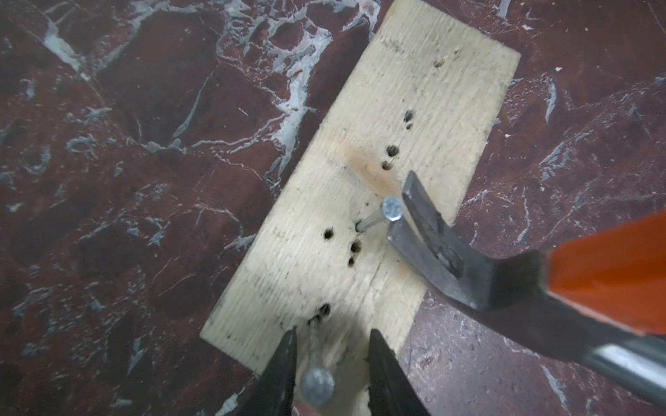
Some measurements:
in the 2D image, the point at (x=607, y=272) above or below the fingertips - above
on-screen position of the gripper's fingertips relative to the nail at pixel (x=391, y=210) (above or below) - below
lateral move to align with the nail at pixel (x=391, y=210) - right 1.7 centimetres
